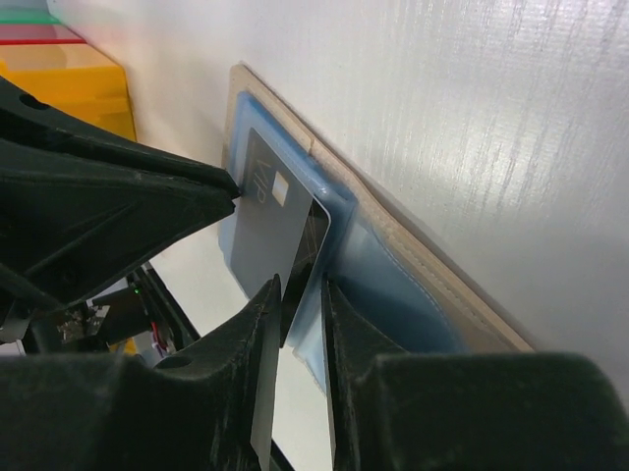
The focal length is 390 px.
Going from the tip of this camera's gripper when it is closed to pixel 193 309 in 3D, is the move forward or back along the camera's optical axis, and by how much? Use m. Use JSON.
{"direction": "forward", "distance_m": 0.200}

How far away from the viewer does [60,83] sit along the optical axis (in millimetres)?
269

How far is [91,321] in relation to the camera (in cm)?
44.7

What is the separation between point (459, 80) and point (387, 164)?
3.1 cm

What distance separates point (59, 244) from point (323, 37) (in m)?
0.12

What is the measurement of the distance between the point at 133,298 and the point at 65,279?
35.4cm

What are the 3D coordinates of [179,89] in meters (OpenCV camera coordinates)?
(-0.079, -0.085, 0.219)

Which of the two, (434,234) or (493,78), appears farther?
(434,234)

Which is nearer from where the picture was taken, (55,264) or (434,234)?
(434,234)

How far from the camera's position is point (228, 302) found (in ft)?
0.86

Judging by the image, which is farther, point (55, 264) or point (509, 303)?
point (55, 264)

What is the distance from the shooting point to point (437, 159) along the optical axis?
3.79 inches

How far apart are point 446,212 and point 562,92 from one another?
37 mm

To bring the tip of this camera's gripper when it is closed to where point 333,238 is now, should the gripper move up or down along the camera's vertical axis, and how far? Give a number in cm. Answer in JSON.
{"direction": "up", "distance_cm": 1.9}

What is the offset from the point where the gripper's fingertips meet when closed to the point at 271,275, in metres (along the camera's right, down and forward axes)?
(-0.013, -0.004, 0.016)

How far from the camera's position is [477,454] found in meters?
0.03

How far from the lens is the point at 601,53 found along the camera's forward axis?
0.212 ft

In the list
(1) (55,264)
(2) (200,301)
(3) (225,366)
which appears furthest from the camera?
(2) (200,301)

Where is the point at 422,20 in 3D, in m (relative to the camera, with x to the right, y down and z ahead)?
(0.024, -0.051, 0.089)

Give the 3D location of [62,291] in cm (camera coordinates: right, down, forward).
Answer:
(-10.3, 2.2, 15.4)

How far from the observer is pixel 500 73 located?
7.8cm

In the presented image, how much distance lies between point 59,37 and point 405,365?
17.92 inches

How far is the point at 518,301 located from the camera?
90 mm

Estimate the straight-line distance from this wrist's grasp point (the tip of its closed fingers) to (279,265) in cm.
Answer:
1.5

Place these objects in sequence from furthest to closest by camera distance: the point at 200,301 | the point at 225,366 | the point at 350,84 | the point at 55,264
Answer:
the point at 200,301, the point at 55,264, the point at 350,84, the point at 225,366

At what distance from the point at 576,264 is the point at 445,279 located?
0.107 feet

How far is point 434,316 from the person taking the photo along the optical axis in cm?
10.8
